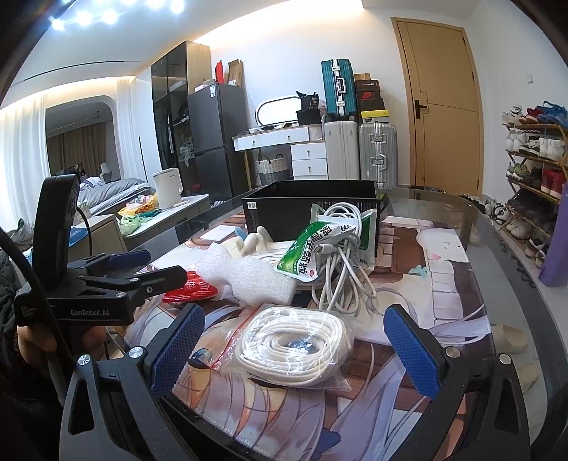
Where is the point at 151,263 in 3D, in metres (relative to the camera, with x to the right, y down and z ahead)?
(-0.232, 0.029, 0.298)

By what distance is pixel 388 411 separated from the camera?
94 millimetres

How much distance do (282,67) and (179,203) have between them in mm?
2051

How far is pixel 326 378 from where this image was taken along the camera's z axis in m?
0.12

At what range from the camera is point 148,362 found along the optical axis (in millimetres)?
58

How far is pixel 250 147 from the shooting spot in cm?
208.9

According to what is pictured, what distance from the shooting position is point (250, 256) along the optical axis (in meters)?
0.20

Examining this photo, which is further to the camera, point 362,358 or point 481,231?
point 481,231

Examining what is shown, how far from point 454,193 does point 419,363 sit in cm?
268.8

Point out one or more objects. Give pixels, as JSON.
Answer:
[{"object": "clear zip bag", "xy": [294, 344]}]

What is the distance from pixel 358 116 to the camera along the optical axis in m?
1.68

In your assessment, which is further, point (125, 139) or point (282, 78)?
point (125, 139)

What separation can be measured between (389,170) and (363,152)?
11.03 inches

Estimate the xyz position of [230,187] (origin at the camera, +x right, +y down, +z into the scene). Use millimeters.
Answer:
(-721, -661, 2338)

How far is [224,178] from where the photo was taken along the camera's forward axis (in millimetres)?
2315

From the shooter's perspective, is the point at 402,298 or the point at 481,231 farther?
the point at 481,231

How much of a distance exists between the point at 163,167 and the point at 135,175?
26.30 inches

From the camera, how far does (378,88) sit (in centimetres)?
153.4
